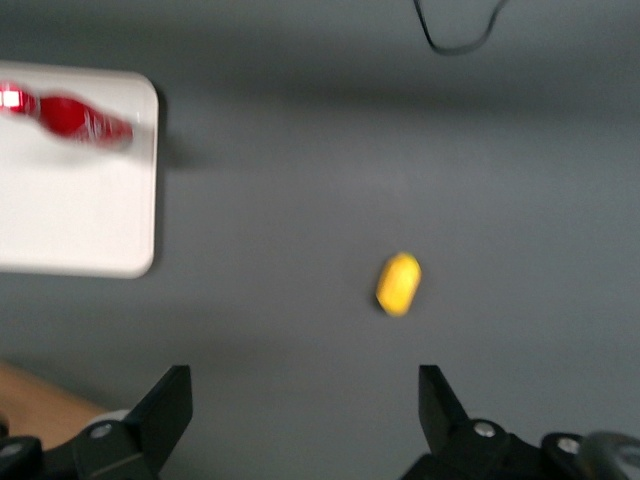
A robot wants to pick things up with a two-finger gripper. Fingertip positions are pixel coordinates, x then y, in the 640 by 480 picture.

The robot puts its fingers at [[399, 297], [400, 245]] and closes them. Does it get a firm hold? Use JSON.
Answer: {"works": false, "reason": "finger_hits_object"}

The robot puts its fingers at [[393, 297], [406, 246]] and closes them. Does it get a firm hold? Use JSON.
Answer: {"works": false, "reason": "finger_hits_object"}

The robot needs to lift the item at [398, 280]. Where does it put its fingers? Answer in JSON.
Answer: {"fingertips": [[366, 277], [420, 297]]}

